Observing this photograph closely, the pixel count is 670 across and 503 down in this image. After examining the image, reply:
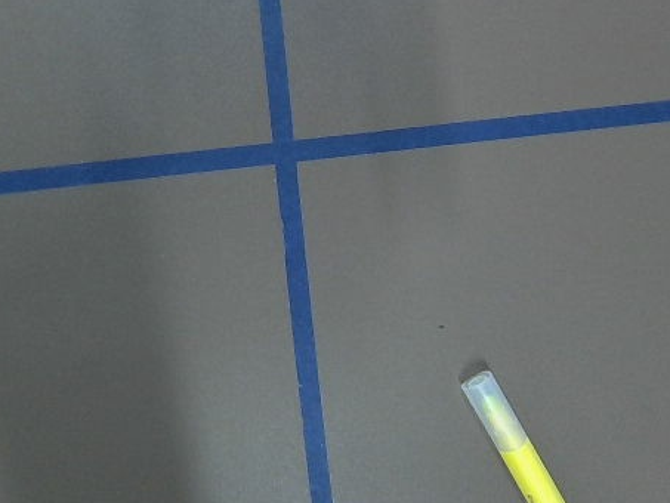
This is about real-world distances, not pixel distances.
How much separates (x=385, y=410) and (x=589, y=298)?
113mm

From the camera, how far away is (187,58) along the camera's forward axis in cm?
31.6

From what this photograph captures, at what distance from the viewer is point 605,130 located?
33.7 centimetres

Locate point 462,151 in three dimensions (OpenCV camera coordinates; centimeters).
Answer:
(6.1, -4.8, 33.0)

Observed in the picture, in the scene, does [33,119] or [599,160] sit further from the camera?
[599,160]

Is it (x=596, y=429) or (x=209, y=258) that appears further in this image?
(x=596, y=429)

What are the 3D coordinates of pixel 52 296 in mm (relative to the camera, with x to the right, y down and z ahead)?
(-132, 21, 313)

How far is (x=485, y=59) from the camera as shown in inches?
12.99

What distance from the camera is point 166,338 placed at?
0.319 m

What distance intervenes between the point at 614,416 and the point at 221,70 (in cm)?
25.3

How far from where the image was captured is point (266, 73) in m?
0.320

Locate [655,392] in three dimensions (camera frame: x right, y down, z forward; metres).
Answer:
(0.157, 0.069, 0.343)

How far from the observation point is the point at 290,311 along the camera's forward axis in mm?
324

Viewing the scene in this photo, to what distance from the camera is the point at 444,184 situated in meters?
0.330

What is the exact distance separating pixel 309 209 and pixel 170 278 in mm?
73

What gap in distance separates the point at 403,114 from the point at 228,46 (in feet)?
0.290

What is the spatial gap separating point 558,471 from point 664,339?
83 mm

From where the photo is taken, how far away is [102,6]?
311 millimetres

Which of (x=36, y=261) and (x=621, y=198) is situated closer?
(x=36, y=261)

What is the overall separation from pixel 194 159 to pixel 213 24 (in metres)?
0.064

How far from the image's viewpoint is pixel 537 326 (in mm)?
336
